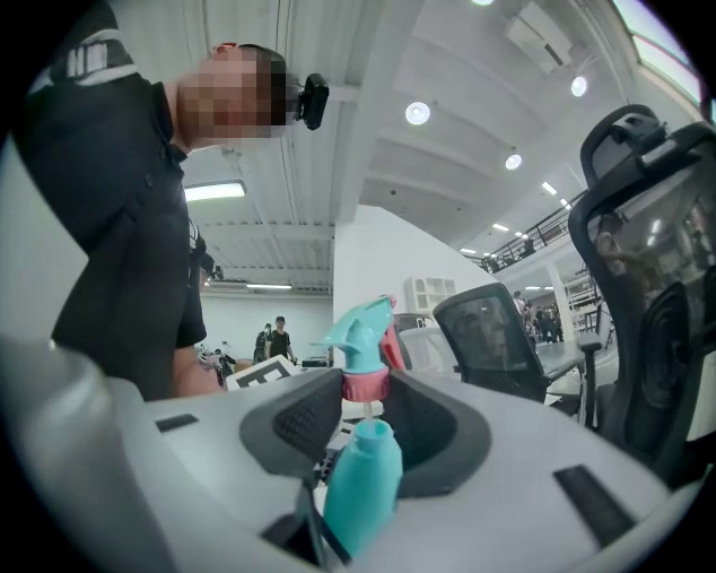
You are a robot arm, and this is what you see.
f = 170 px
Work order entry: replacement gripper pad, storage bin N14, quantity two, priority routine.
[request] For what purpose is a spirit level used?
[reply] A spirit level is used to check whether a surface is horizontal or vertical.
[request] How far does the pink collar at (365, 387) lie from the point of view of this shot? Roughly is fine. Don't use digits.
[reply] Ten centimetres.
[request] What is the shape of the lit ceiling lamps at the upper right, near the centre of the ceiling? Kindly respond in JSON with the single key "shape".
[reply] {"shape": "round"}
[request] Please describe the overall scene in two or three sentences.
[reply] The wide-angle view shows a bright indoor space with a white ceiling, numerous lights and a railed upper level. A person in dark clothing stands close by on the left with the face pixelated, while other people are visible in the background. Black mesh office chairs stand on the right, and a teal spray bottle is positioned between the dark jaws in the foreground.
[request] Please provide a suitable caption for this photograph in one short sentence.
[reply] A gripper's view of a spray bottle in a large indoor workspace with people and office chairs.
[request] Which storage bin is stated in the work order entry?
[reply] Bin N14
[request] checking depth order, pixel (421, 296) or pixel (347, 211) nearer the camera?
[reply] Pixel (347, 211).
